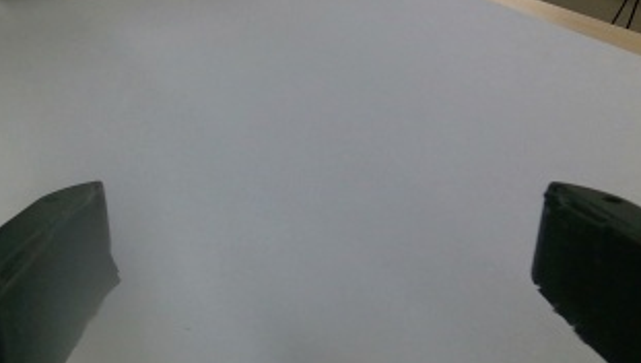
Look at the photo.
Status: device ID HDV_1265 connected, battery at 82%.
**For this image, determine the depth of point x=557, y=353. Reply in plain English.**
Somewhere near 18.1cm.

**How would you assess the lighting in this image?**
The lighting is rather dim and soft, with the corners of the surface somewhat darker in places.

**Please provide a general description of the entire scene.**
The photo shows a largely bare, pale grey-white surface viewed from above, with a dark gripper finger on each side of the frame. A light wood-coloured edge runs across the upper right corner, and a few thin dark lines resembling cables are visible beyond it.

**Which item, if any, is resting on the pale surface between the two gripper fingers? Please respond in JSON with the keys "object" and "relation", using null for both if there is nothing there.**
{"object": null, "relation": null}

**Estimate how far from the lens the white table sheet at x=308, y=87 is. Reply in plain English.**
Looks like 30.8cm.

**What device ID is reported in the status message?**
The device ID is HDV_1265.

